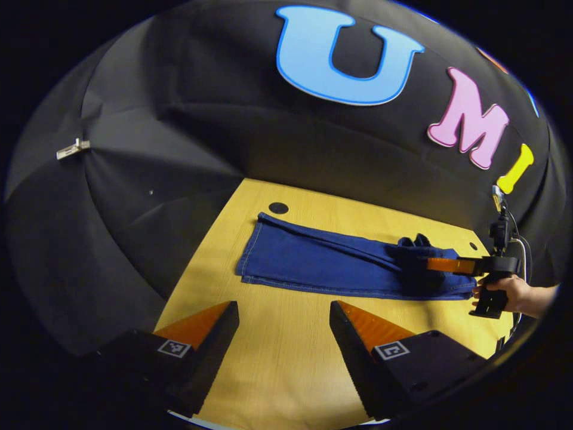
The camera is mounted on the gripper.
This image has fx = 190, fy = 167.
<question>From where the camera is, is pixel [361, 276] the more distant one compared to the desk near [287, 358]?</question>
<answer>yes</answer>
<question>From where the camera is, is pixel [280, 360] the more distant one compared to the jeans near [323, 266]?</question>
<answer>no</answer>
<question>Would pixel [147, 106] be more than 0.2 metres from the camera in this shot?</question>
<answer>yes</answer>
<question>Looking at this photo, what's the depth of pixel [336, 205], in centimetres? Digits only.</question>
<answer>57.7</answer>
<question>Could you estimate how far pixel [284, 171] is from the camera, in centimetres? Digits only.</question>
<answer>54.6</answer>
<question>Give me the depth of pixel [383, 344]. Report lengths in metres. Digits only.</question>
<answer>0.070</answer>
